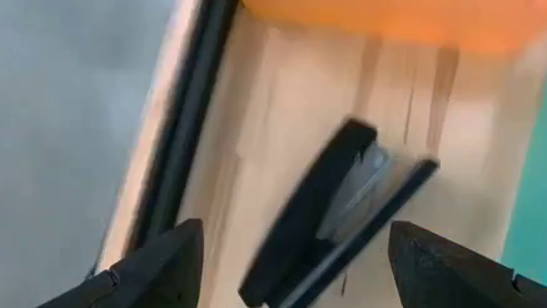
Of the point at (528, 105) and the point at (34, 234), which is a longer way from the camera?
the point at (34, 234)
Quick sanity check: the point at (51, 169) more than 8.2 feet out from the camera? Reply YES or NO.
NO
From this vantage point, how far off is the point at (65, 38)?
~4.5 feet
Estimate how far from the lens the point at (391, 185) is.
~0.8 feet
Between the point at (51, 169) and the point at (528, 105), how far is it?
~4.4 feet
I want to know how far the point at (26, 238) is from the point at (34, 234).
~0.1 feet
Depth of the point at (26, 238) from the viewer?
~4.1 feet
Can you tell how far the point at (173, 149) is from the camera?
~0.8 feet
